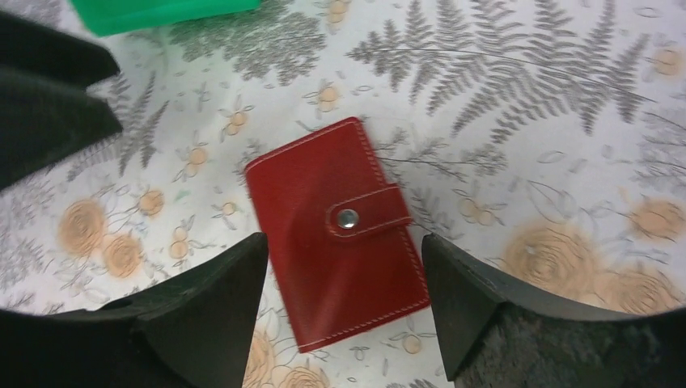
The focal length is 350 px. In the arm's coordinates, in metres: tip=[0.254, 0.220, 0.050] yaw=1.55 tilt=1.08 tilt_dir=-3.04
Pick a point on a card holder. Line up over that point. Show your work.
Card holder: at (336, 227)
Where the gripper would land: (355, 244)
Offset right in the image ~ -0.009 m
Offset up in the image ~ 0.009 m
Image right, in the arm's axes = (cos(yaw), sin(yaw)) = (cos(1.55), sin(1.55)) = (0.021, 1.000)
Image up, in the arm's axes = (-sin(yaw), cos(yaw)) = (-1.000, 0.021)
Move = offset right * image right + offset up * image up = -0.009 * (0.021, 1.000) + 0.009 * (-1.000, 0.021) = (-0.009, -0.009) m
New position = tip + move = (0.254, 0.220) + (-0.009, -0.009) = (0.245, 0.211) m
Distance to move = sqrt((-0.009)**2 + (-0.009)**2) = 0.013 m
Already lined up (within 0.02 m)? 0.013 < 0.02, so yes
